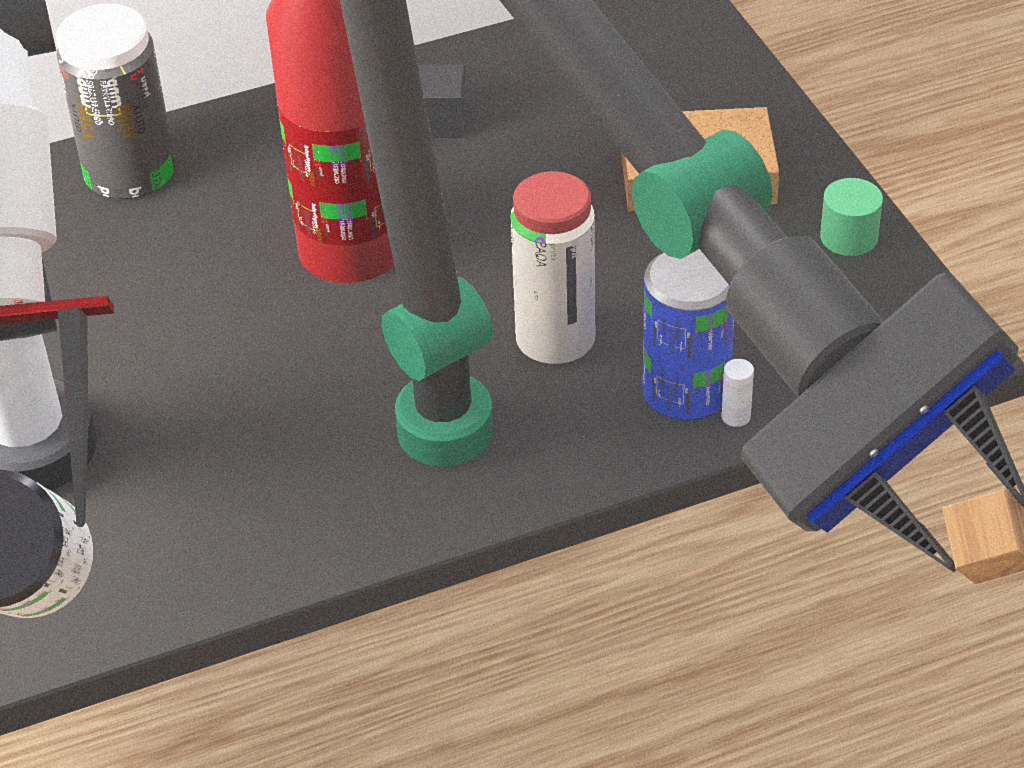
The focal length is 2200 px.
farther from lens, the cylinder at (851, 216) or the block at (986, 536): the cylinder
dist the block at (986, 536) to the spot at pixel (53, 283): 3 ft
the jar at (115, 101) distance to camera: 6 ft
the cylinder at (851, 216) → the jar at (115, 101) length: 2 ft
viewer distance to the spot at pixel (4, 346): 5 ft
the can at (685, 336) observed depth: 5 ft
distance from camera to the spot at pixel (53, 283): 6 ft
